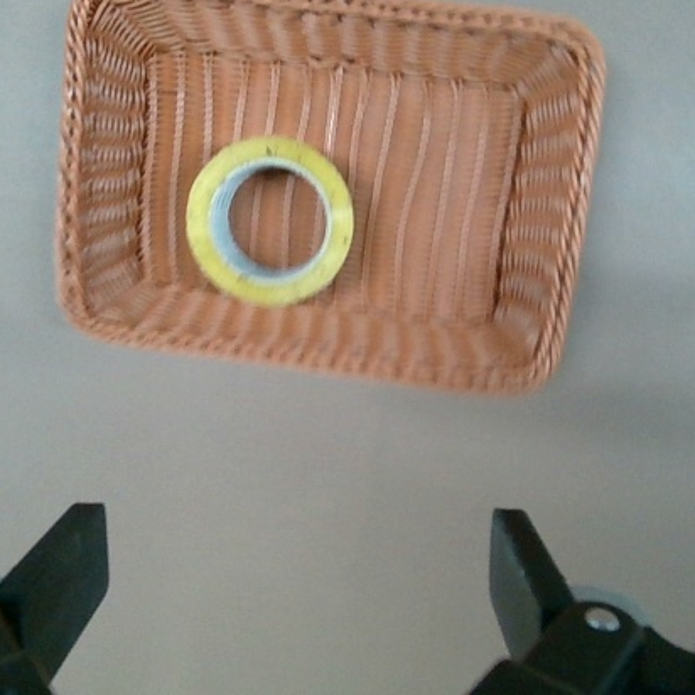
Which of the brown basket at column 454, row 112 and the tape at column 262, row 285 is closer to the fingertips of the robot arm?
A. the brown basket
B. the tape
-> B
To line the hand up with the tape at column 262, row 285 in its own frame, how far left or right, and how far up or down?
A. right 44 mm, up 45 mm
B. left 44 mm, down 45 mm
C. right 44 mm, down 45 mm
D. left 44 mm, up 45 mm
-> D
